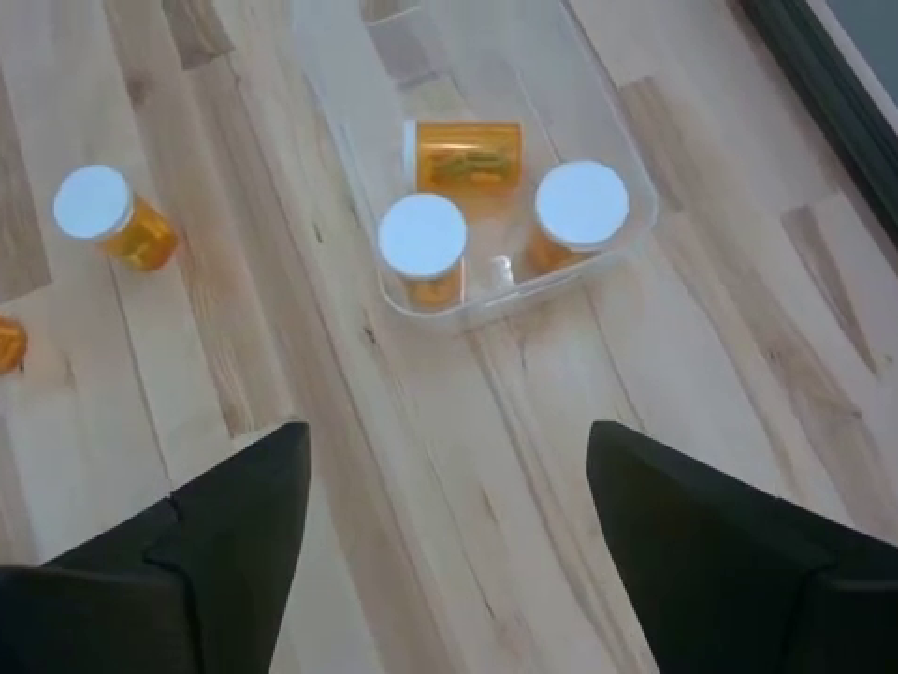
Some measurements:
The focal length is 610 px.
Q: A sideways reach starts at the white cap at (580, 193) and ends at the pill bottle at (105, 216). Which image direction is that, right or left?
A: Left.
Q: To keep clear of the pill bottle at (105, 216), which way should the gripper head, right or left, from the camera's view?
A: Right.
